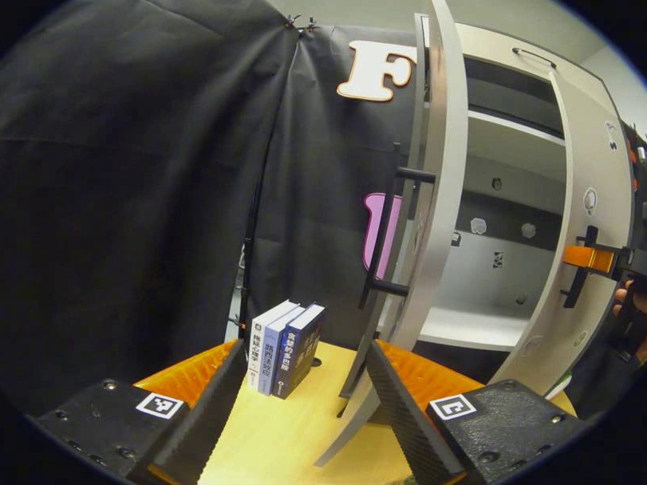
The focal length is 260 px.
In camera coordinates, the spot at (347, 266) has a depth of 72 cm.
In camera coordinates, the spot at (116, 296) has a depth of 37 cm.
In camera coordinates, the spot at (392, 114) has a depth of 62 cm.
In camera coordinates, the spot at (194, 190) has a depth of 49 cm.
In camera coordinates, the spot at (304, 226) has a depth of 73 cm.
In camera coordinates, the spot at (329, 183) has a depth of 70 cm.
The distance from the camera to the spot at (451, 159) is 13 cm.
